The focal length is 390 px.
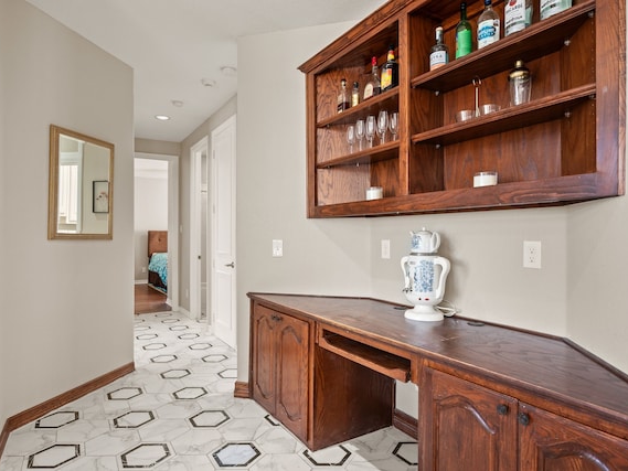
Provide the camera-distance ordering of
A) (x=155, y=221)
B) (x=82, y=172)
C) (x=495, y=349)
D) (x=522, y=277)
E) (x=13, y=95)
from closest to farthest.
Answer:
(x=495, y=349) → (x=522, y=277) → (x=13, y=95) → (x=82, y=172) → (x=155, y=221)

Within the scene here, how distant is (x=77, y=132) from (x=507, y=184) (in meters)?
2.74

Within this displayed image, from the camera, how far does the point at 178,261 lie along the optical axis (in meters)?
5.54

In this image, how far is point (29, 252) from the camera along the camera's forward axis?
2.36 meters

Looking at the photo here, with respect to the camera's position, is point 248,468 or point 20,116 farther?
point 20,116

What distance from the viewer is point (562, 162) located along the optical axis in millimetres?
1546

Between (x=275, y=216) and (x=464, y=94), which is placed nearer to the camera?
(x=464, y=94)

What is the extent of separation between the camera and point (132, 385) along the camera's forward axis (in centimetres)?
296

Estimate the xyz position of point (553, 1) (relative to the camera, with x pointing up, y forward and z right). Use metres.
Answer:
(0.81, 1.37, 0.82)

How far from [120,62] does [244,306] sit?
219 cm

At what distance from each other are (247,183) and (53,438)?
6.27 feet

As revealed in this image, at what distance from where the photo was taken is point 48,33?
2491mm

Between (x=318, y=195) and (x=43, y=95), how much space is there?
1.85 metres

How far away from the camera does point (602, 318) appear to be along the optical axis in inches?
49.5

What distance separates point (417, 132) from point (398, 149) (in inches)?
4.9

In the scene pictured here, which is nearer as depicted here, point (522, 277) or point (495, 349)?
point (495, 349)

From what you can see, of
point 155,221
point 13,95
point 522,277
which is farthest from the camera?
point 155,221

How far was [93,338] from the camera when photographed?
2.88 meters

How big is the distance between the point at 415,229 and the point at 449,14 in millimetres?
1070

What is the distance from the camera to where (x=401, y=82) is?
1.86 m

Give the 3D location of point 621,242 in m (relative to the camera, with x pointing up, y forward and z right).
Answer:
(-0.02, 1.12, 0.87)

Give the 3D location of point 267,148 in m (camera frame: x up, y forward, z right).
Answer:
(0.61, 2.76, -0.33)

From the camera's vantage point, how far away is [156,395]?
2785mm
